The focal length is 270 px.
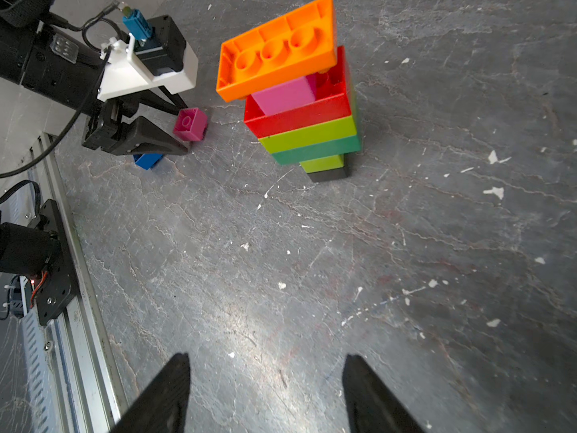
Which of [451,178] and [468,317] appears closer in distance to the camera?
[468,317]

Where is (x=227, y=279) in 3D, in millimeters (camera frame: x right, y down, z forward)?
(-60, 57, 260)

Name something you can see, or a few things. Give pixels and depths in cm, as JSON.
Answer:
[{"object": "wide orange brick", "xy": [278, 47], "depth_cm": 13.4}]

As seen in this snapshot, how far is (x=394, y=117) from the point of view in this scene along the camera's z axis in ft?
0.787

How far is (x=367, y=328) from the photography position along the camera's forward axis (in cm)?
20.2

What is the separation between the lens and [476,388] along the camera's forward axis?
17.1 cm

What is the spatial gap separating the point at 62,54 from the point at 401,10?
31.6cm

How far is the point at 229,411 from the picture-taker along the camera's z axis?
22.3 centimetres

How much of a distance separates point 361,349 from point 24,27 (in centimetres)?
34.8

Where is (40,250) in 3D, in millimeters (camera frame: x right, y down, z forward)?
(-353, 45, 360)

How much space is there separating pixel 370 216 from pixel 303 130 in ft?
0.300

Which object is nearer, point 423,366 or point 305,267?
point 423,366

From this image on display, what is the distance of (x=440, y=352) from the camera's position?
0.183 m

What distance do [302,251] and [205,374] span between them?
0.137m

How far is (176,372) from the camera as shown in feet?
0.265

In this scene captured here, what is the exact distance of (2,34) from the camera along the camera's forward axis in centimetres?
19.2

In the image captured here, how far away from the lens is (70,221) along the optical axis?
404 millimetres

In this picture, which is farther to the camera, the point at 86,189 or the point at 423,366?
the point at 86,189
